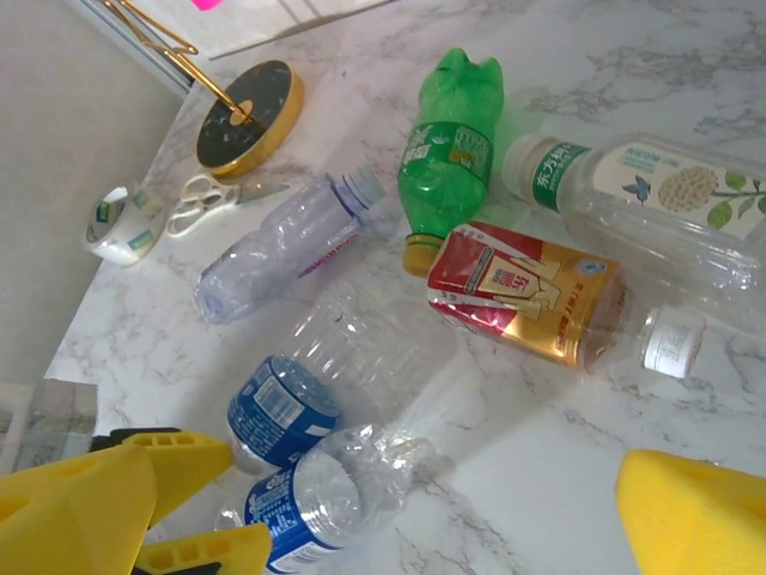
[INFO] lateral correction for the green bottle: right by 4 cm
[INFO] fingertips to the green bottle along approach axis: 23 cm
